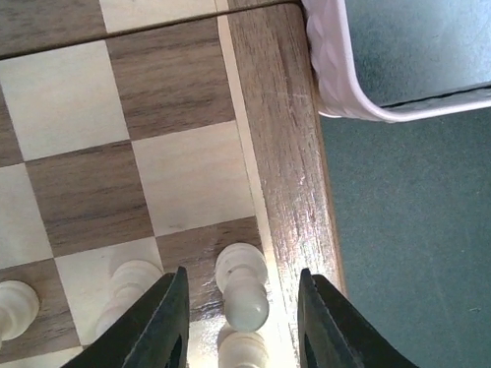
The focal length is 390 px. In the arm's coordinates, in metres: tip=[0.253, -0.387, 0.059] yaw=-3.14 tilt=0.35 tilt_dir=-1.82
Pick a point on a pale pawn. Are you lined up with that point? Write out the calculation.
Pale pawn: pixel (239, 266)
Going straight down, the gripper lands at: (245, 293)
Gap right in the image ≈ 0.000 m
Gap up in the image ≈ 0.002 m
Image right, in the arm's axes = (cos(yaw), sin(yaw)) = (cos(-3.14), sin(-3.14)) = (-1.000, -0.002)
Image up, in the arm's axes = (-sin(yaw), cos(yaw)) = (0.002, -1.000)
Move = gap right * image right + gap up * image up = 0.000 * (-1.000, -0.002) + 0.002 * (0.002, -1.000) = (0.000, -0.002) m
Target = tip + move = (0.253, -0.387) + (0.000, -0.002) = (0.253, -0.389) m
Distance to move = sqrt(0.000^2 + (-0.002)^2) = 0.002 m
Lined up (within 0.02 m)? 0.002 < 0.02, so yes
